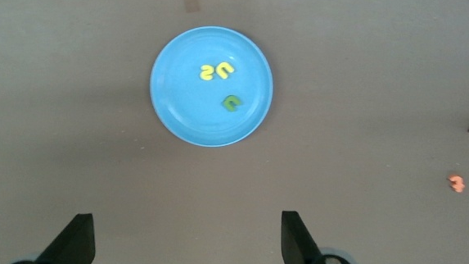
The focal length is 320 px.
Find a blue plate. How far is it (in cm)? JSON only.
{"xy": [211, 77], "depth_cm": 52.6}
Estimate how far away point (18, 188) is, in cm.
59.4
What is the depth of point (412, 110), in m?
0.53
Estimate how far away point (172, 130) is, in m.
0.53
